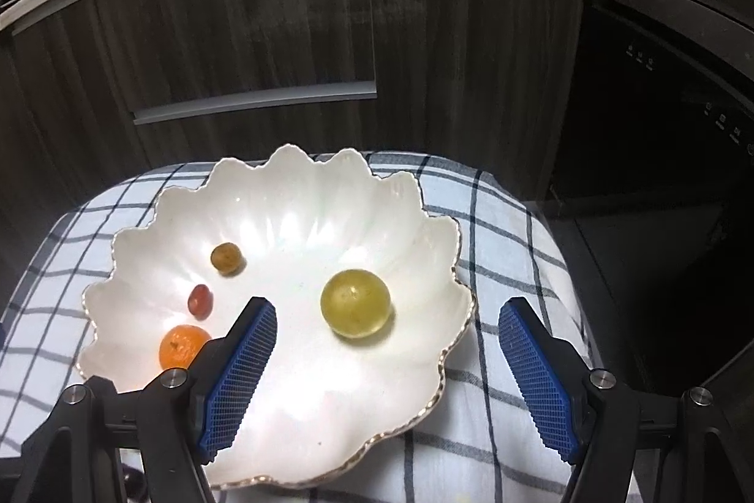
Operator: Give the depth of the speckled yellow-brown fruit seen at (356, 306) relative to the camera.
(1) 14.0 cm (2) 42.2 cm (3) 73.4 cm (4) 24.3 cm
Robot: (4)
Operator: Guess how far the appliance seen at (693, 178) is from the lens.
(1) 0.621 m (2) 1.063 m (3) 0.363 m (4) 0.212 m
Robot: (3)
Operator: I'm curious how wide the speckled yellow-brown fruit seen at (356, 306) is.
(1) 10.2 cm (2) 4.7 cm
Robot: (2)
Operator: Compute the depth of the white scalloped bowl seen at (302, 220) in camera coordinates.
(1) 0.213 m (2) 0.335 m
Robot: (2)
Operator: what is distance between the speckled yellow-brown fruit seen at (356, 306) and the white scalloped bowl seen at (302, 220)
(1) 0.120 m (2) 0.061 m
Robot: (1)
